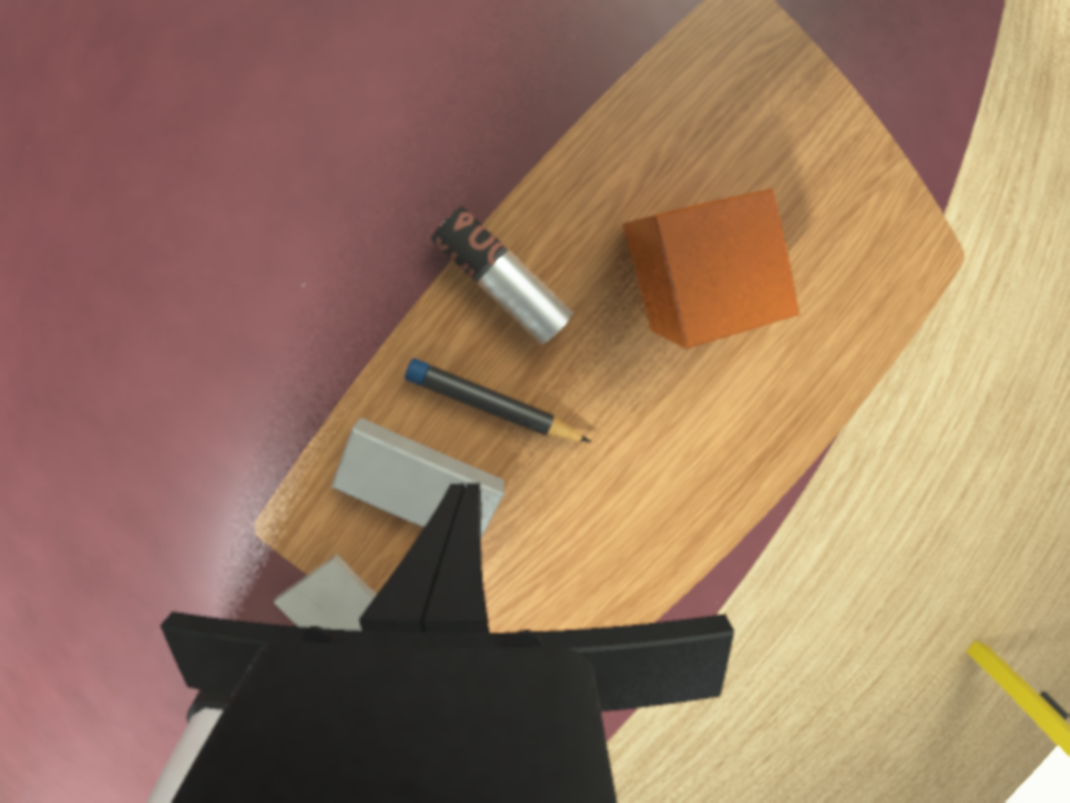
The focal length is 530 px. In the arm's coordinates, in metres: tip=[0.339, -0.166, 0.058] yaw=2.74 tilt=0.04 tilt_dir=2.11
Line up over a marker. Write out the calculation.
Marker: at (489, 400)
Going straight down, the gripper lands at: (478, 405)
Offset right in the picture: about 0.006 m
Offset up in the picture: about 0.002 m
Picture right, in the arm's axes = (cos(yaw), sin(yaw)) = (cos(2.74), sin(2.74)) = (-0.920, 0.391)
Picture up, in the arm's axes = (-sin(yaw), cos(yaw)) = (-0.391, -0.920)
Move = offset right * picture right + offset up * picture up = 0.006 * (-0.920, 0.391) + 0.002 * (-0.391, -0.920) = (-0.006, 0.001) m
New position = tip + move = (0.339, -0.166) + (-0.006, 0.001) = (0.333, -0.165) m
Length of the move = sqrt((-0.006)^2 + 0.001^2) = 0.006 m
Lined up before moving (within 0.02 m)? 0.006 < 0.02, so yes
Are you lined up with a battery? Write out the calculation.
Battery: at (500, 275)
Going straight down, the gripper lands at: (478, 405)
Offset right in the picture: about 0.013 m
Offset up in the picture: about 0.061 m
Picture right, in the arm's axes = (cos(yaw), sin(yaw)) = (cos(2.74), sin(2.74)) = (-0.920, 0.391)
Picture up, in the arm's axes = (-sin(yaw), cos(yaw)) = (-0.391, -0.920)
Move = offset right * picture right + offset up * picture up = 0.013 * (-0.920, 0.391) + 0.061 * (-0.391, -0.920) = (-0.036, -0.051) m
New position = tip + move = (0.339, -0.166) + (-0.036, -0.051) = (0.303, -0.217) m
Length of the move = sqrt((-0.036)^2 + (-0.051)^2) = 0.062 m
Lined up (within 0.02 m)? 0.062 >= 0.02, so no
